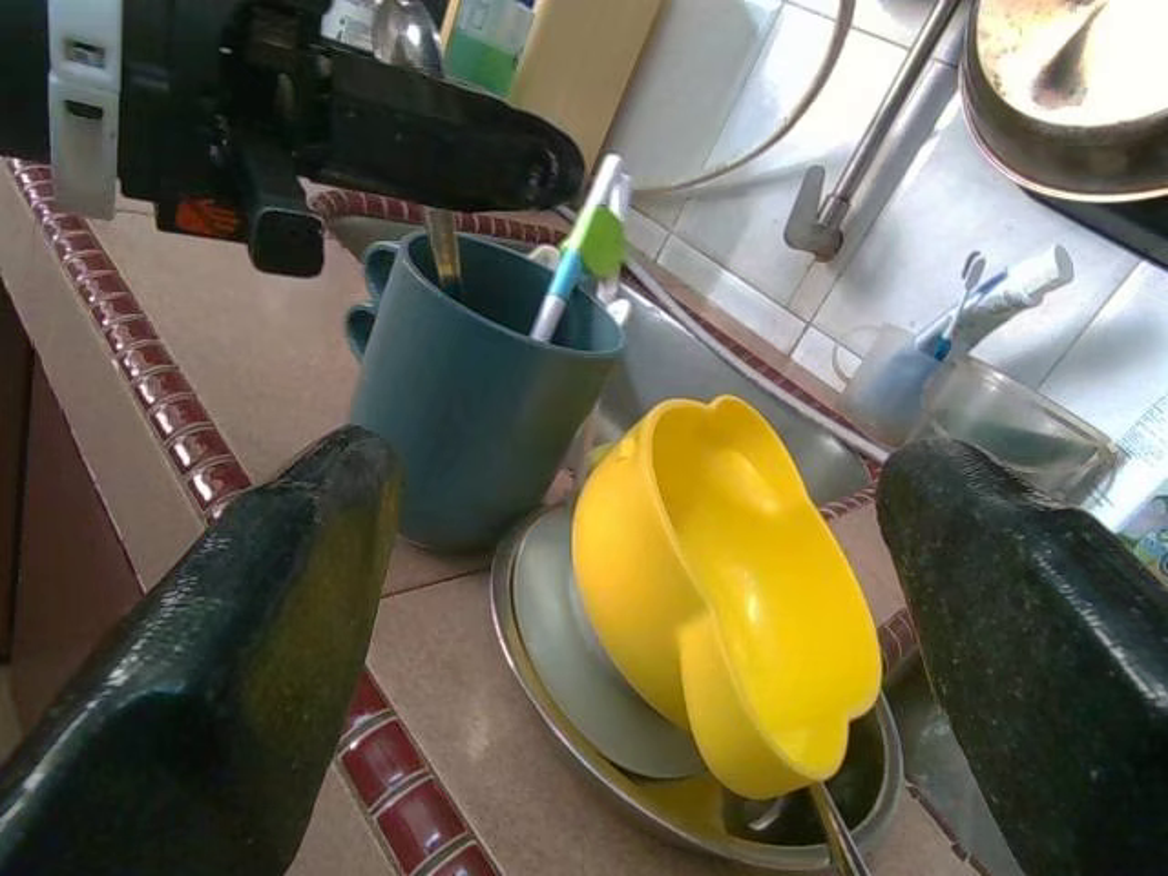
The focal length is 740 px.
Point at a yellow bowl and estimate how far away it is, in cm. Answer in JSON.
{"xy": [729, 594], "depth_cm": 26.1}
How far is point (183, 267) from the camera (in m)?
0.360
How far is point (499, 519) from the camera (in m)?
0.264
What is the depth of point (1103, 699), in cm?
6.0
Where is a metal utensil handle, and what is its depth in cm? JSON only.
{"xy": [446, 247], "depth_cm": 24.3}
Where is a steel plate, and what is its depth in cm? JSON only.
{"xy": [656, 800], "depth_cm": 20.2}
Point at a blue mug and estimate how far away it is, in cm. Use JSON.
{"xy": [479, 411], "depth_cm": 23.5}
